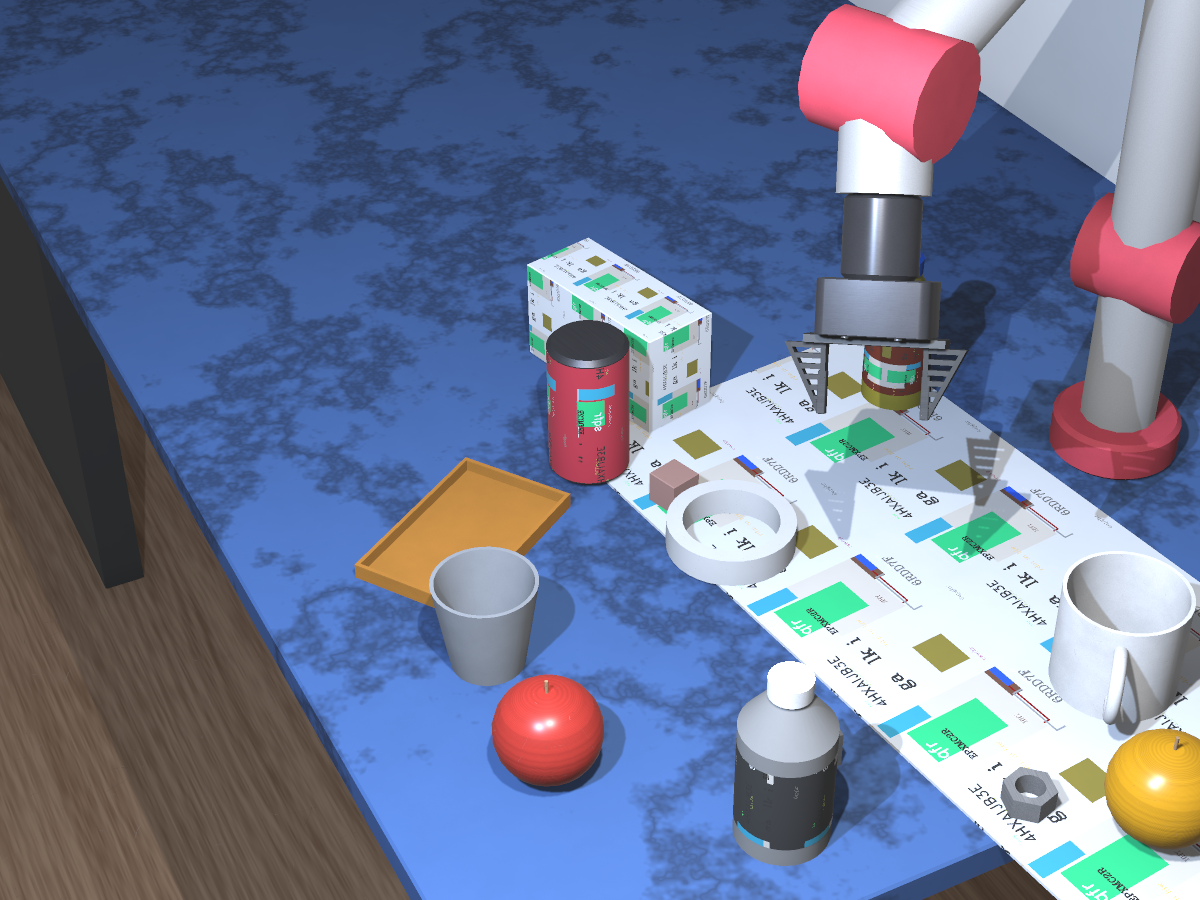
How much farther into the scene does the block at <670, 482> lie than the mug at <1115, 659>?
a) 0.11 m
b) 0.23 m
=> b
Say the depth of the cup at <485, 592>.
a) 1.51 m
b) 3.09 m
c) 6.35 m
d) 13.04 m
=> a
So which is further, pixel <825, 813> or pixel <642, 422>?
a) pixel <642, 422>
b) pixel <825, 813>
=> a
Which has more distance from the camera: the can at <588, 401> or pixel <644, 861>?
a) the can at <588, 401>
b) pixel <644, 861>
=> a
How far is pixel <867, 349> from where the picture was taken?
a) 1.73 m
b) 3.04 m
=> a
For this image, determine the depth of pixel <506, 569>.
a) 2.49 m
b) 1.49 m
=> b
